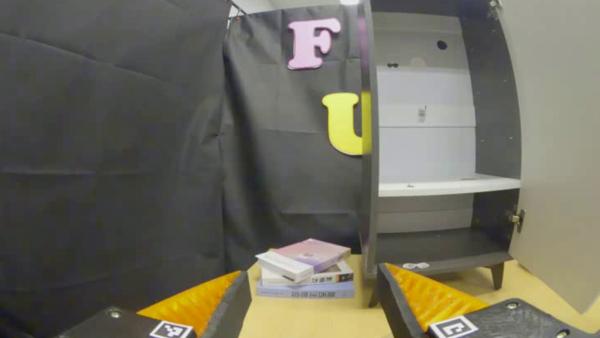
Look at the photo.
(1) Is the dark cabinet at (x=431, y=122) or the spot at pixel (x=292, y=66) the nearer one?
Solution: the dark cabinet at (x=431, y=122)
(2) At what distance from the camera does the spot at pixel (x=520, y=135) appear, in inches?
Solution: ~17.9 inches
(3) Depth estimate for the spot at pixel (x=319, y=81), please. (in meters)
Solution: ~1.206 meters
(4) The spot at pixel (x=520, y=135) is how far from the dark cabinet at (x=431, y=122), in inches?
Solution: ~12.8 inches
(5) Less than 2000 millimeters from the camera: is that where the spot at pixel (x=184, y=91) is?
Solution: yes
